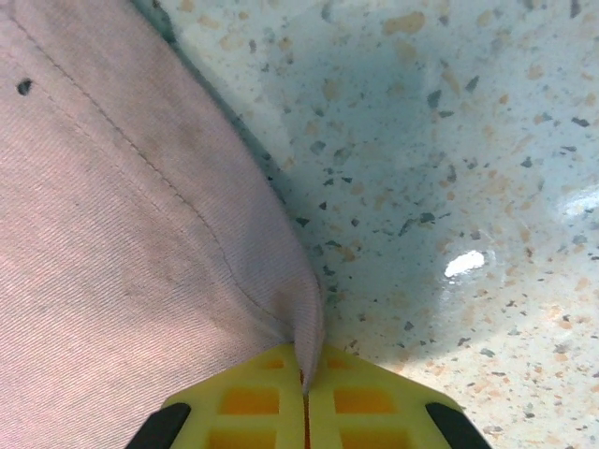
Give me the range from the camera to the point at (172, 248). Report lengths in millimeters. 86 mm
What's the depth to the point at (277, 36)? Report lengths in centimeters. 6.8 cm
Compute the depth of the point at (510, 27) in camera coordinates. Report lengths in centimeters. 6.4 cm
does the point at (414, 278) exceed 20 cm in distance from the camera no
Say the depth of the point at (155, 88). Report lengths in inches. 2.9 in
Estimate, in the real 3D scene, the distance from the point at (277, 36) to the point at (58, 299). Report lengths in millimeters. 84 mm
